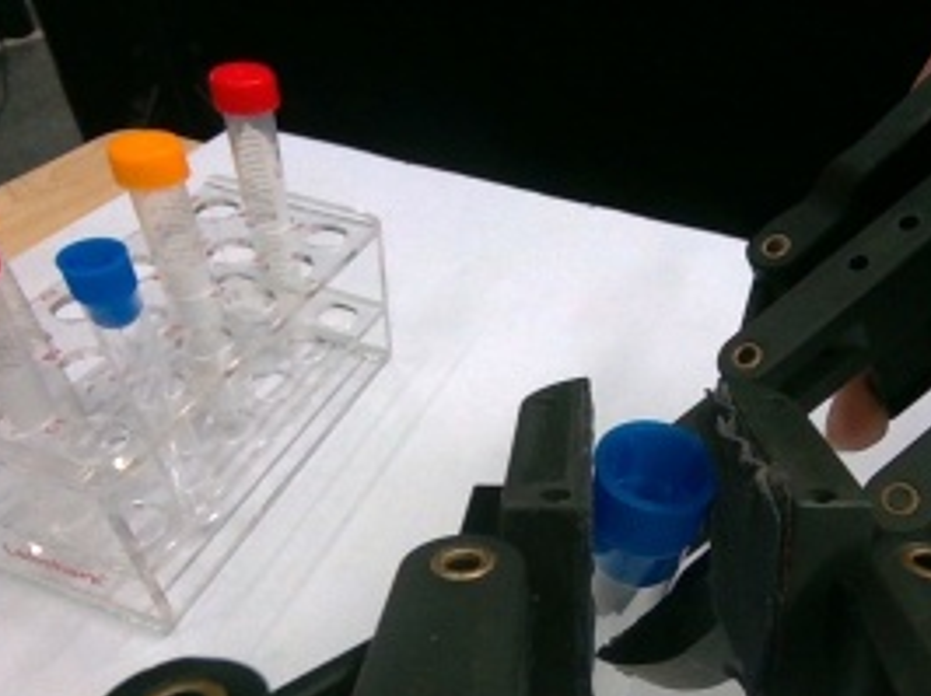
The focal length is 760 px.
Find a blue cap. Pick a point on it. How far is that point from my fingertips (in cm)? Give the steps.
Where the fingertips would meet: pixel (645, 471), depth ≈ 11.4 cm
Blue cap: pixel (649, 501), depth ≈ 9.1 cm
Ahead = object depth − fingertip depth = 9.1 − 11.4 = -2.3 cm
Right of the fingertips ≈ -0.1 cm
Down from the fingertips ≈ 0.2 cm
Straight-line distance = √(ahead² + right² + down²) = √((-2.3)² + (-0.1)² + 0.2²) = 2.3 cm
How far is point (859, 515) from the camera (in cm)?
7.1
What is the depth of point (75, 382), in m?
0.22
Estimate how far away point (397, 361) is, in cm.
35.1
